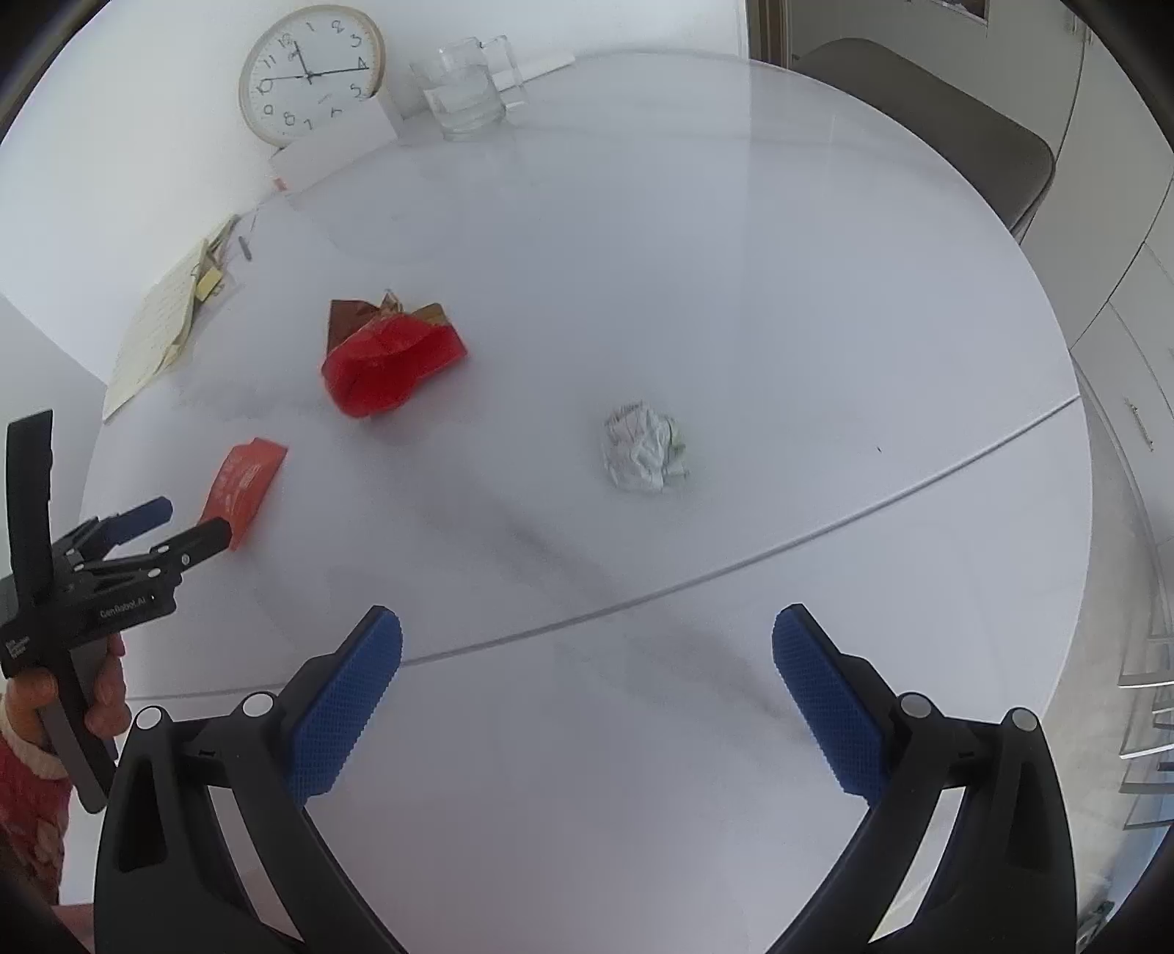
Relative to the camera, what is the 3D location of the white paper ball? Give three values in millimetres along the axes x right, y down, z forward.
(25, -16, 189)
With the camera at the origin and axes x right, y down, z forward, what are the coordinates of the red wrapper in millimetres?
(-109, -68, 236)
I need the 3D location of the orange sachet in the camera's coordinate frame (x right, y down, z forward). What is it in millimetres?
(-227, -4, 242)
